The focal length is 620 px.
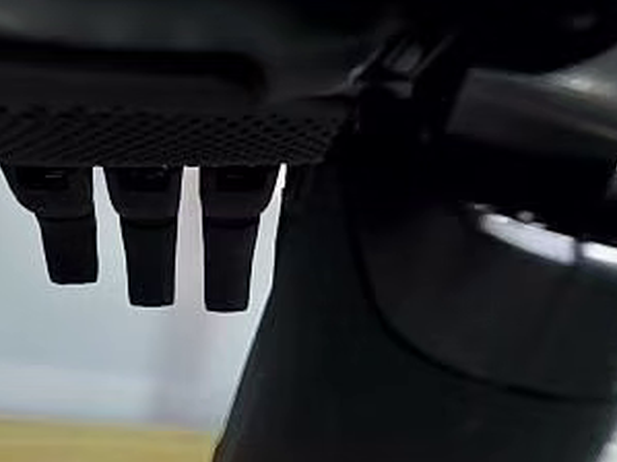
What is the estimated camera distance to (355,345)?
0.209 ft

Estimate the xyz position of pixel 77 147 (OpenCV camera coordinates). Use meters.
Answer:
(-0.031, -0.011, 0.081)

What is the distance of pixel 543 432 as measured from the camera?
2.59 inches

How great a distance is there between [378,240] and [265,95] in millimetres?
18

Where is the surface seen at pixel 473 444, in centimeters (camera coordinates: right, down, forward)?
(1.7, 2.2, 6.6)

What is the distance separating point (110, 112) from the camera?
0.069 meters

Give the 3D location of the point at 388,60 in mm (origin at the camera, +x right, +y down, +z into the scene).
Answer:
(7, -15, 61)

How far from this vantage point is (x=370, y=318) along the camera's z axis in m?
0.063

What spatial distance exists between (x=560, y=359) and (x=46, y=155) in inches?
2.62

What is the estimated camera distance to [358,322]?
63 mm

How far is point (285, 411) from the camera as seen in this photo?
6.9 centimetres

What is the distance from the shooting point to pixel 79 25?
0.054m

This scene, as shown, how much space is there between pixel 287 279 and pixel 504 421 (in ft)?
0.085

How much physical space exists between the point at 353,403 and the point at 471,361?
12 mm

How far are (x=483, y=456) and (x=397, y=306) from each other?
0.020 m

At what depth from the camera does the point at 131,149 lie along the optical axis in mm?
81

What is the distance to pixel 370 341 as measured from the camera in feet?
0.208

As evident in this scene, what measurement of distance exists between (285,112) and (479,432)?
0.129 feet
